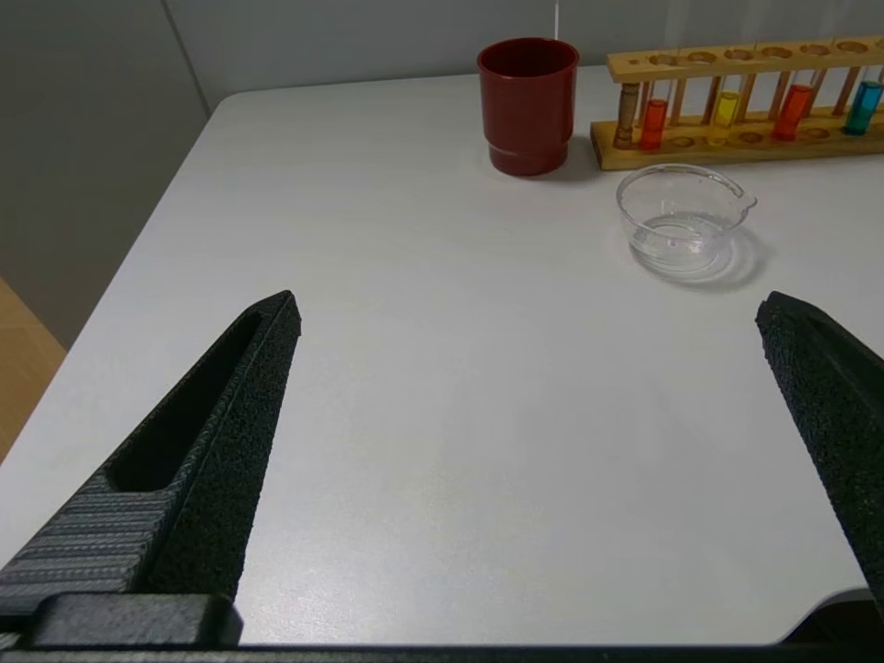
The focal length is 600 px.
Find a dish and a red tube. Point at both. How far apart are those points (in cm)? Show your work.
Dish: pixel (682, 217), depth ~ 45.3 cm
Red tube: pixel (653, 125), depth ~ 49.6 cm
Difference across the image ~ 8.6 cm
Depth difference = 49.6 - 45.3 = 4.3 cm
Total distance = sqrt(difference across the image**2 + depth difference**2) = sqrt(8.6**2 + 4.3**2) = 9.6 cm
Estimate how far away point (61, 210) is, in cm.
81.4
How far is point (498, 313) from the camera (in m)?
0.401
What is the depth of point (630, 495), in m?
0.302
